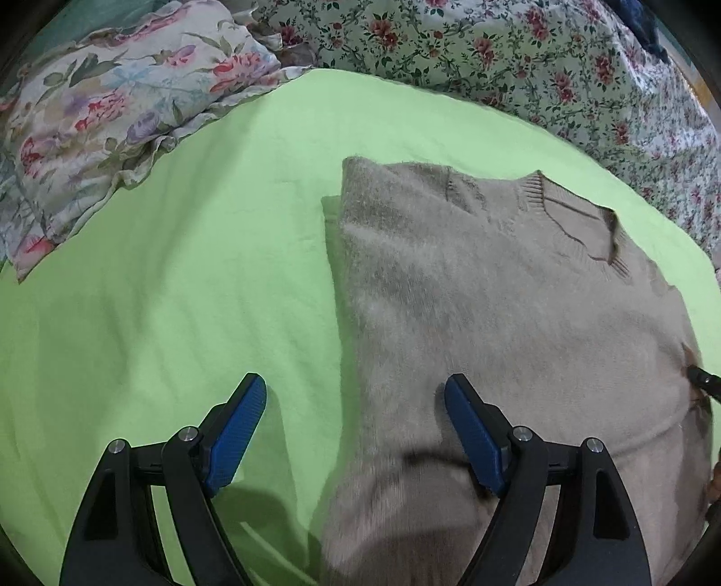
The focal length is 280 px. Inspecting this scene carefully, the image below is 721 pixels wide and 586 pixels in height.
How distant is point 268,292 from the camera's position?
143 mm

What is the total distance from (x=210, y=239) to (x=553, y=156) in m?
0.408

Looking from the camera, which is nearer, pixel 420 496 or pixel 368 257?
pixel 420 496

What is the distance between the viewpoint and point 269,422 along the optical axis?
10.9 cm

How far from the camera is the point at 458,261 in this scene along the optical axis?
145 millimetres

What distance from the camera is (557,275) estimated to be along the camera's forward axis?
16.8cm

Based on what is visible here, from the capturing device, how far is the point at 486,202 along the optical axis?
0.179 metres

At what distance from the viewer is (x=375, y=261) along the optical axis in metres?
0.136

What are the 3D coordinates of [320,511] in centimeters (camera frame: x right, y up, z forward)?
(-1.5, -8.8, 8.9)

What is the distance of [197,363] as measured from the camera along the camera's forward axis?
11.8 centimetres

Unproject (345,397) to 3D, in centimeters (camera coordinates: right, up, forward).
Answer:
(-0.5, -4.4, 11.8)

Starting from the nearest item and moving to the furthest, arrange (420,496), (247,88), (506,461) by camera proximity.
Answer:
(506,461) → (420,496) → (247,88)

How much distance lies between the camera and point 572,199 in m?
0.218

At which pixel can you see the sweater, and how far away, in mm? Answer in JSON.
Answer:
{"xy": [472, 289], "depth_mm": 139}

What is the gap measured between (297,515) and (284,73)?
44.1 centimetres

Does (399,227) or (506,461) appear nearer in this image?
(506,461)

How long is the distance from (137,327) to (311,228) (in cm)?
12.4
